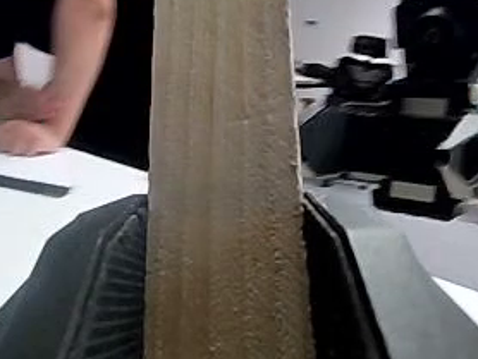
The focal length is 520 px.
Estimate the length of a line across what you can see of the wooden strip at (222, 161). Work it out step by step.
Real size ≈ 2.6 cm
Edges: (150, 161), (296, 161)
Apparent size = 296 - 150 = 146 px
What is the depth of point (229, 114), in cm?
9.6
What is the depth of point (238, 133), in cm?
9.5
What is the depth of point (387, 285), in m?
0.066
